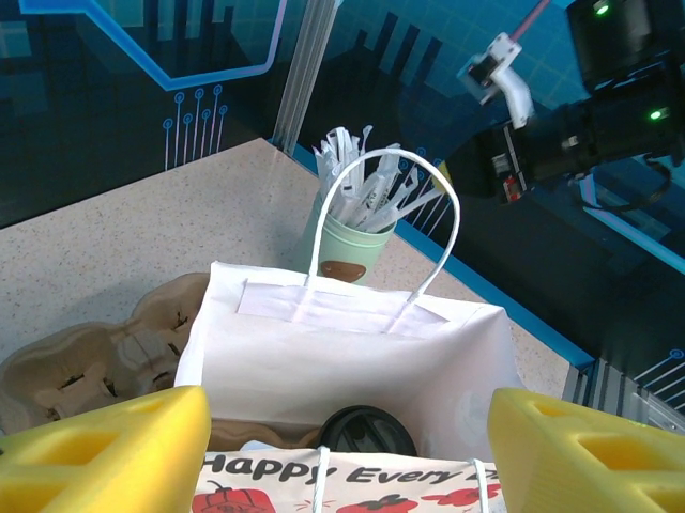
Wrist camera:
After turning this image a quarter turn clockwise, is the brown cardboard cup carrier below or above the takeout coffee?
Above

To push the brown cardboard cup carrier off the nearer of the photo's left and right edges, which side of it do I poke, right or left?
Right

